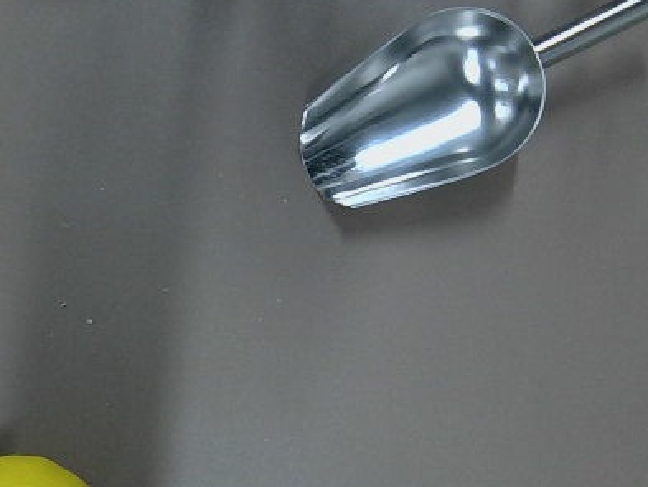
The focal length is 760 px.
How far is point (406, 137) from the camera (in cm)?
46.8
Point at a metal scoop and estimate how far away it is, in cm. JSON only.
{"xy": [442, 104], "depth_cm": 46.6}
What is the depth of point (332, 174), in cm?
47.6
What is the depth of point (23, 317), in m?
0.477
